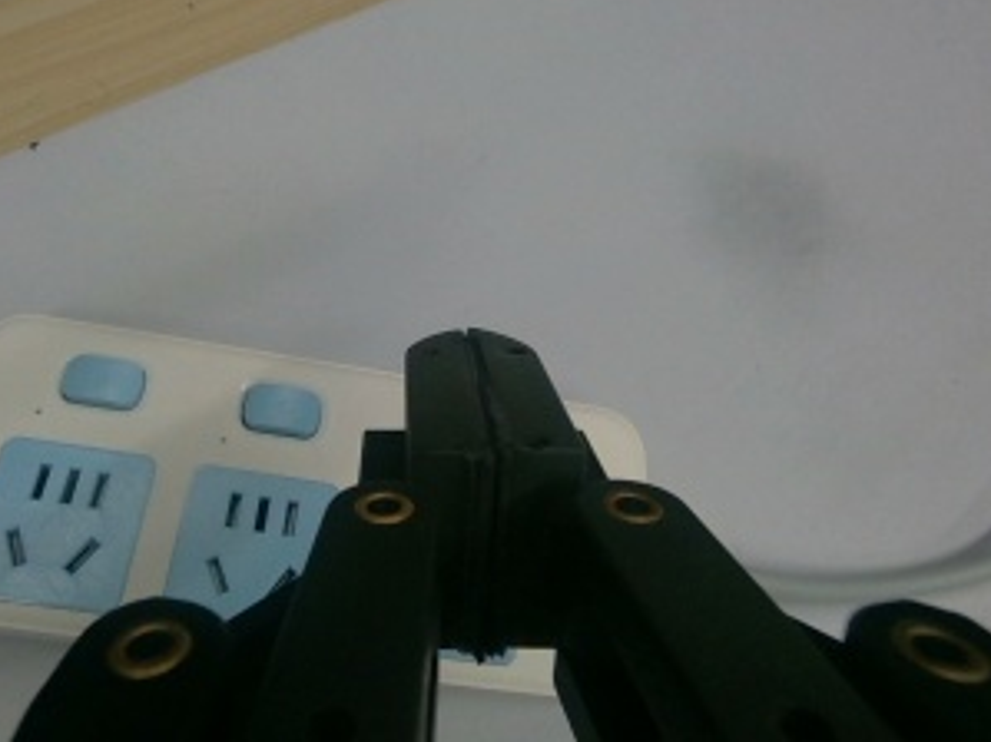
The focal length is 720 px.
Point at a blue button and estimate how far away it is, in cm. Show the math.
Pixel: (101, 379)
Edges: (65, 375), (143, 388)
Span in pixels = √((143 - 65)² + (388 - 375)²) = 79 px
True span ≈ 1.8 cm
Depth = focal length × true span / span in pixels = 720 × 1.8 / 79 = 16.4 cm
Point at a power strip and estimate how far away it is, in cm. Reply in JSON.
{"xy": [140, 462], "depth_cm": 16.2}
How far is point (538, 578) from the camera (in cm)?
8.2
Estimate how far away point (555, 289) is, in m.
0.238
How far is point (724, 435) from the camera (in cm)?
22.3
